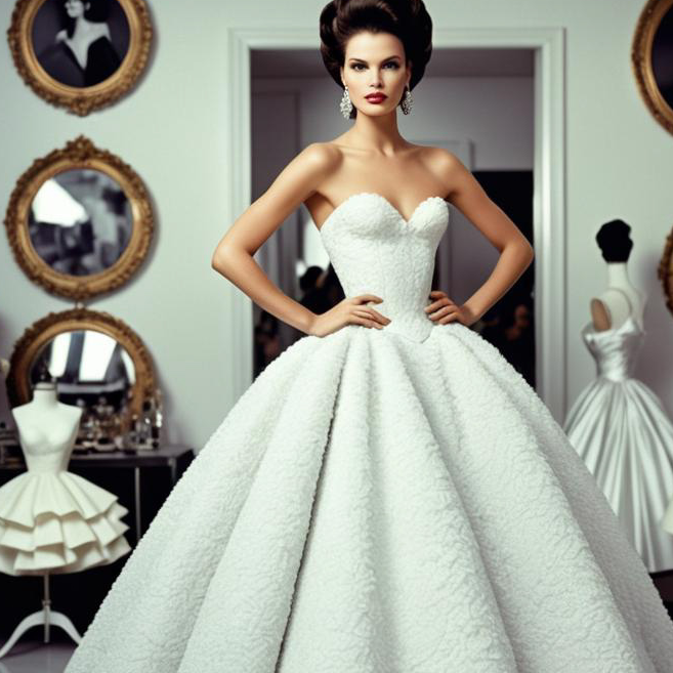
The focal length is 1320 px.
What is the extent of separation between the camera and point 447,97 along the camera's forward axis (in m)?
9.70

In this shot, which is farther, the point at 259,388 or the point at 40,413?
the point at 40,413

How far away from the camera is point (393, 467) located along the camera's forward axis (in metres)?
3.81

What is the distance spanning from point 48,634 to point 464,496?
9.32 feet

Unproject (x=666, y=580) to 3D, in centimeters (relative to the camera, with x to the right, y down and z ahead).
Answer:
(174, 129, 685)

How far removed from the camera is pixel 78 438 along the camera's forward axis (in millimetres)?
6614

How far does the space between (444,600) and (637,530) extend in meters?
2.83

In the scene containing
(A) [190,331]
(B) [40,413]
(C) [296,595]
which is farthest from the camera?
(A) [190,331]

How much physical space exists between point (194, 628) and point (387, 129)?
1721 mm

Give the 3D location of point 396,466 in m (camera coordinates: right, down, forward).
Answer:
(0.18, 0.38, 3.80)

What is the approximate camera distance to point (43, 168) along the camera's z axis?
6.88 metres

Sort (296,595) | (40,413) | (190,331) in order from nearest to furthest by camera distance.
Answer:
1. (296,595)
2. (40,413)
3. (190,331)

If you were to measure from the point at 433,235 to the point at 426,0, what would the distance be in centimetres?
291

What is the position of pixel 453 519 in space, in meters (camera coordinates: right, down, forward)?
(0.33, 0.52, 3.68)

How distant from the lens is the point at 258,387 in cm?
408

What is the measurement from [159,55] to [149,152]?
498 mm

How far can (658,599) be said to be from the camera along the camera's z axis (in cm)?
417

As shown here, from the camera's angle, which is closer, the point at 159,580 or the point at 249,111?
the point at 159,580

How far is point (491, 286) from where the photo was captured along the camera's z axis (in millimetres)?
4515

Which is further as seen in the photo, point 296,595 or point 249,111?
point 249,111

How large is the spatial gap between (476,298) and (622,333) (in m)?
2.11

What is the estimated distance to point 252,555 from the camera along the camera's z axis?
146 inches

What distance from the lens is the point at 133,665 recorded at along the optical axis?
3894 millimetres
